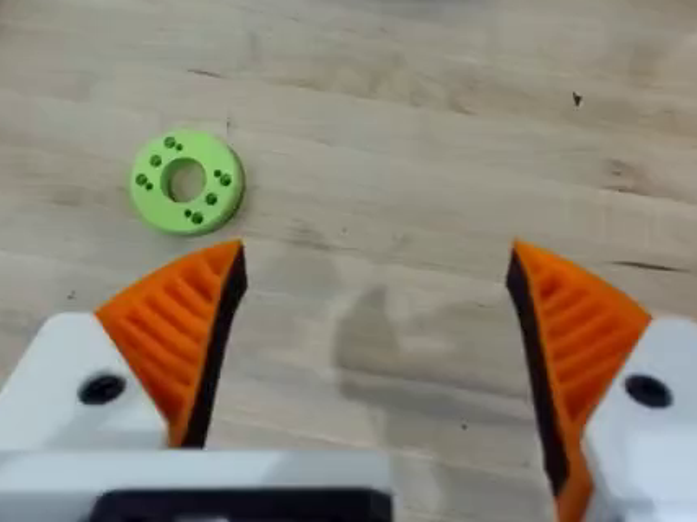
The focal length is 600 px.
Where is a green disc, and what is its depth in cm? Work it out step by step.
Location: (190, 147)
Opposite edges: (133, 169), (241, 196)
Size in pixels = sqrt((241 - 133)**2 + (196 - 169)**2) = 111 px
True size ~ 9.0 cm
Depth = focal length * true size / size in pixels = 600 * 9.0 / 111 = 48.6 cm
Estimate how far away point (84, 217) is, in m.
0.50
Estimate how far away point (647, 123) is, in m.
0.49
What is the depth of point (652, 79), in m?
0.50
